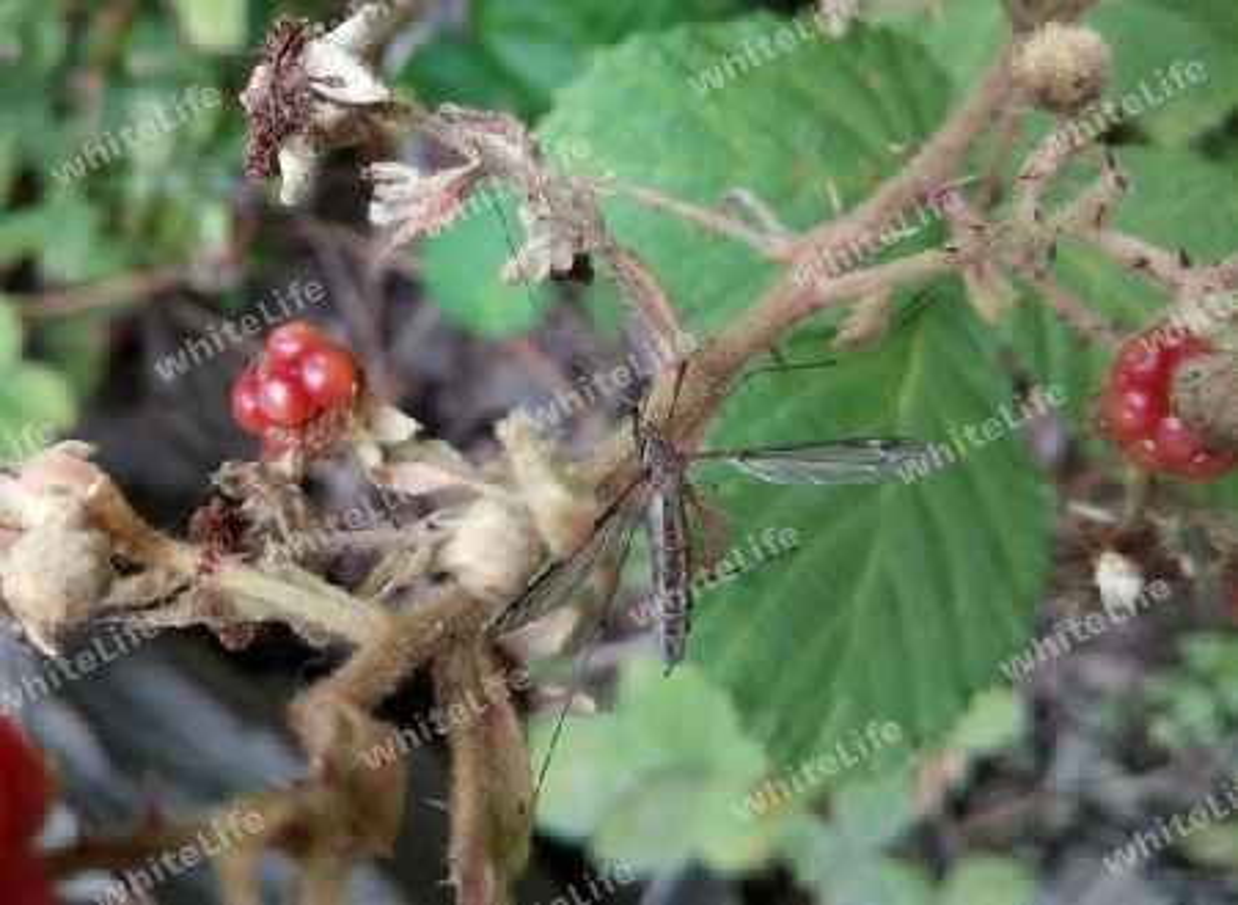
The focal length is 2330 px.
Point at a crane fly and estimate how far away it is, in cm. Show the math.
Position in the image: (672, 518)
Endpoints: (491, 628), (920, 441)
Size in pixels = √((920 − 491)² + (628 − 441)²) = 468 px
True size ≈ 3.9 cm
Distance = focal length × true size / size in pixels = 2330 × 3.9 / 468 = 19.4 cm
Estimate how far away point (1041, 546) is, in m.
0.231
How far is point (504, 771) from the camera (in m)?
0.177
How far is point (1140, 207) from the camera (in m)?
0.234
